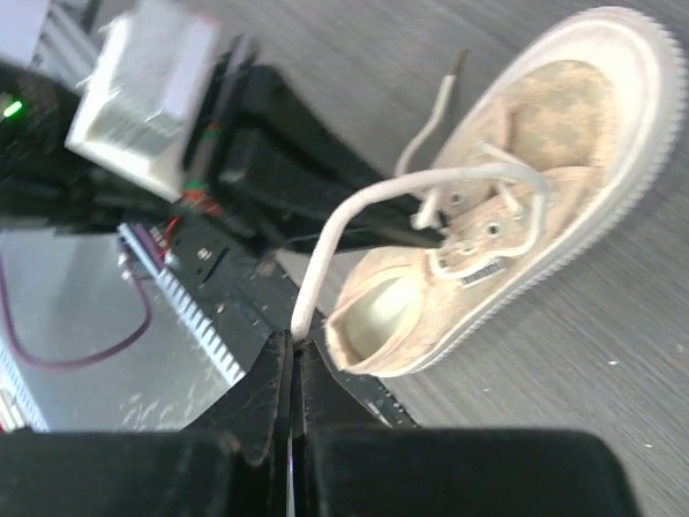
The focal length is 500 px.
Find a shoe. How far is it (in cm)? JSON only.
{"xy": [559, 144], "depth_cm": 26.5}
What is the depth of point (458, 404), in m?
0.347
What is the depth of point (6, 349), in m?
0.761
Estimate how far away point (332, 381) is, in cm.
10.4
